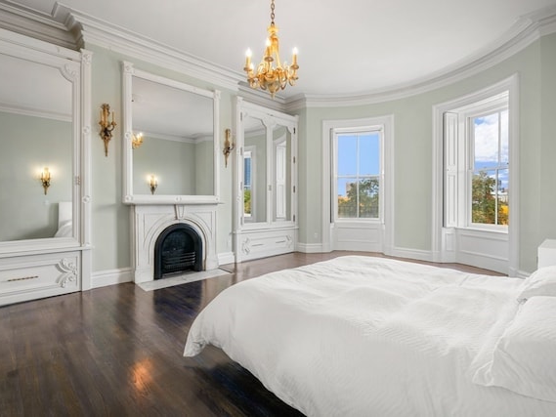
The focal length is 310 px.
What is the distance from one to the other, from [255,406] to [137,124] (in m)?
3.59

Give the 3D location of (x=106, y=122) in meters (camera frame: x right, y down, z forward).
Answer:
(-2.04, -1.02, 3.65)

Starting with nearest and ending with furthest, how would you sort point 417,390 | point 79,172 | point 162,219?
point 417,390
point 79,172
point 162,219

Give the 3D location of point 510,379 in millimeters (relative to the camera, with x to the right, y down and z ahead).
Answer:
(670, 493, 891)

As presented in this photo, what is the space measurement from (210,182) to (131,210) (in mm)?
1234

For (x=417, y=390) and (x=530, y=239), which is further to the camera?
(x=530, y=239)

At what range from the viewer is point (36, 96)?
10.5ft

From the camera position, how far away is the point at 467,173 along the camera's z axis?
198 inches

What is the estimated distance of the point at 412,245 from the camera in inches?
216

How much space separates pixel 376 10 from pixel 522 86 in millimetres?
2082

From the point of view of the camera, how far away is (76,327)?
254cm

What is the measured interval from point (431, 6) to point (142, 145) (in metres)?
3.70

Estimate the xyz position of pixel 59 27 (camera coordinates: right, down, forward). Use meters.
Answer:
(-2.52, -2.08, 3.51)

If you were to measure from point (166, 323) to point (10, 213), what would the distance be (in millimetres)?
1997

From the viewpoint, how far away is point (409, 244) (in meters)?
5.52

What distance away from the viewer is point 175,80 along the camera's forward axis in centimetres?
432

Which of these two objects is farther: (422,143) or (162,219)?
(422,143)

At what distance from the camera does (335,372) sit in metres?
1.18

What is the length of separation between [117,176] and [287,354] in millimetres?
3374

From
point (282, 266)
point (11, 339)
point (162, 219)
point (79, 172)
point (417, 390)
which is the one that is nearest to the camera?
point (417, 390)

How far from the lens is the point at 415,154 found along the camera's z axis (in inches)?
213

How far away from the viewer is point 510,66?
3.96 metres
